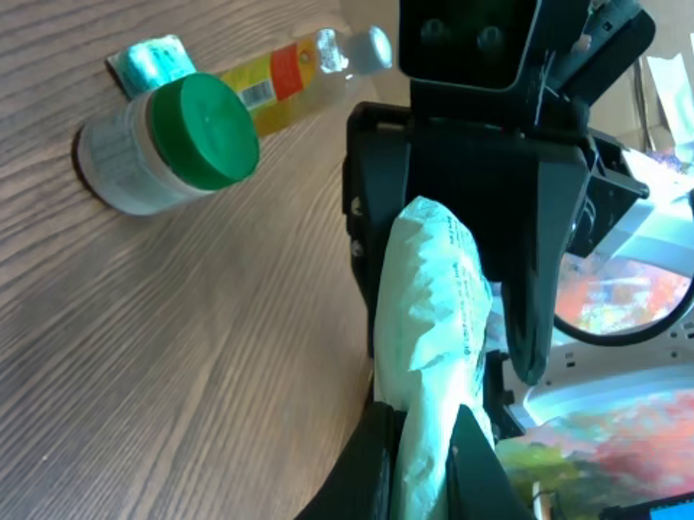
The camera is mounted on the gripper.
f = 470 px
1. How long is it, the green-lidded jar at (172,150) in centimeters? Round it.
It's 10 centimetres long.
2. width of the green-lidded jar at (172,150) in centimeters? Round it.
roughly 6 centimetres
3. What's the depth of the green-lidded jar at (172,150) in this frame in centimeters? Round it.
Somewhere near 26 centimetres.
